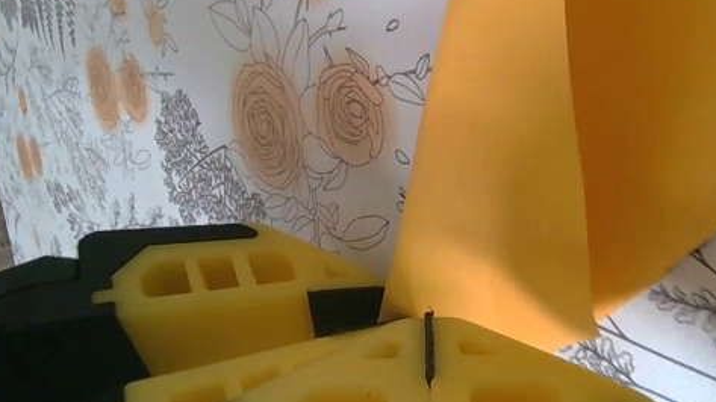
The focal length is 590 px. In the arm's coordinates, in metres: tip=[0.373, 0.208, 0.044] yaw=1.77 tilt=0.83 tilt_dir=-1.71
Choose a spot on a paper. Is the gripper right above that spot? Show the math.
Paper: at (660, 32)
Spot straight below the gripper: (537, 284)
Offset right in the picture ≈ 0.022 m
Offset up in the picture ≈ 0.049 m
Picture right, in the arm's axes = (cos(yaw), sin(yaw)) = (cos(1.77), sin(1.77)) = (-0.198, 0.980)
Picture up, in the arm's axes = (-sin(yaw), cos(yaw)) = (-0.980, -0.198)
Move = offset right × picture right + offset up × picture up = 0.022 × (-0.198, 0.980) + 0.049 × (-0.980, -0.198) = (-0.052, 0.012) m
New position = tip + move = (0.373, 0.208) + (-0.052, 0.012) = (0.321, 0.220) m
Length of the move = √((-0.052)² + 0.012²) = 0.053 m
Lined up (within 0.02 m)? 0.053 ≥ 0.02, so no
